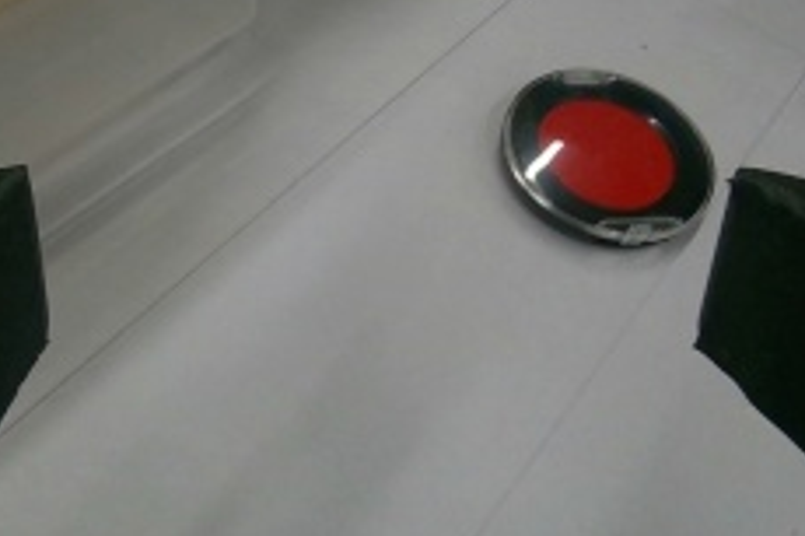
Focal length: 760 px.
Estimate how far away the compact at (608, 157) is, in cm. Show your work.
Real span ≈ 6.1 cm
Edge pixels: (505, 157), (708, 157)
Span in the image = 708 − 505 = 203 px
Distance = focal length × real span / span in the image = 760 × 6.1 / 203 = 22.8 cm
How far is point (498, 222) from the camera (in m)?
0.212
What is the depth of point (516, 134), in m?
0.219
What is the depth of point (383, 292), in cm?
19.6
